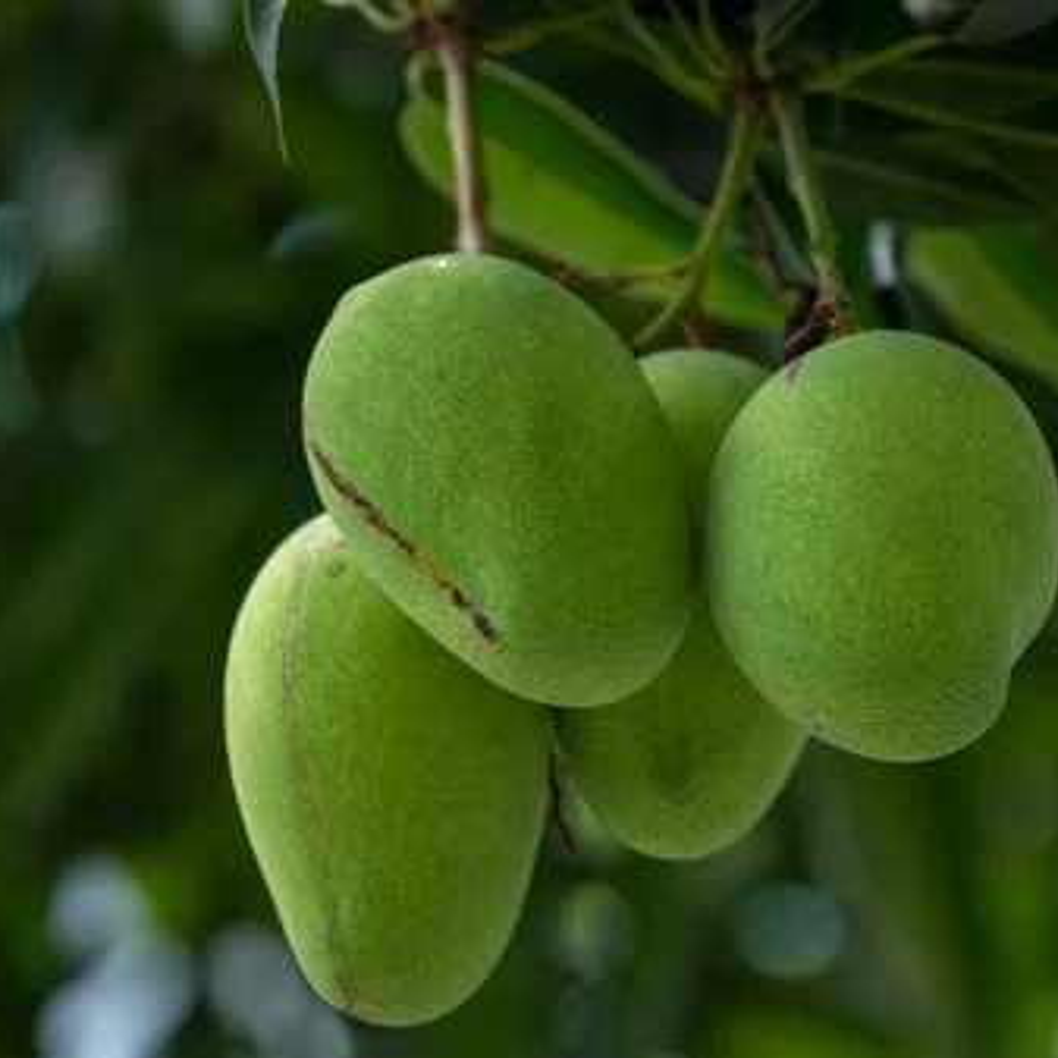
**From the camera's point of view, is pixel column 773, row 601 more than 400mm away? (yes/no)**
yes

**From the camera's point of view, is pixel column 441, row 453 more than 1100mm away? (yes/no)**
no

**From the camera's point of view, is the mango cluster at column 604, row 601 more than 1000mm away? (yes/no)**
no

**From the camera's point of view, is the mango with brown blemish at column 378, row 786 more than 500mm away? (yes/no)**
yes

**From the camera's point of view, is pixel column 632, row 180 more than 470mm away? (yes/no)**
yes

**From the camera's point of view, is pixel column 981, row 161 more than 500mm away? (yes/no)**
yes

